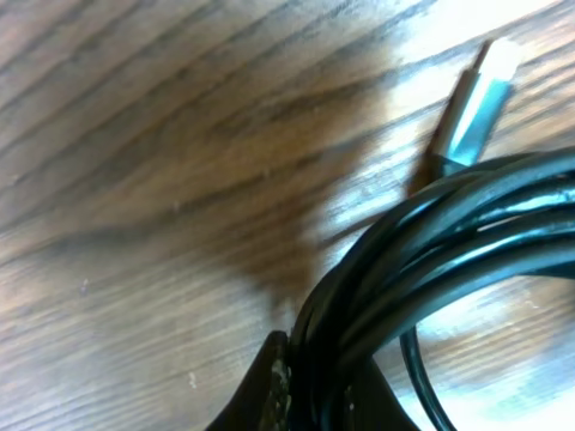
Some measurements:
Question: Which of these is closer to the viewer: the point at (19, 343) or the silver plug seen at (474, 108)?
Answer: The silver plug seen at (474, 108).

Question: Report the point-to-point distance between the point at (92, 402) and the silver plug seen at (474, 108).
Answer: ~13.9 centimeters.

Question: The point at (391, 54) to the point at (156, 309), how far?
Answer: ~9.0 centimeters.

Question: What's the camera's distance to the point at (71, 393)?
Answer: ~12.4 centimeters.

Question: Assess if the point at (363, 254) is at a larger distance from the camera than the point at (92, 402).
Answer: No.

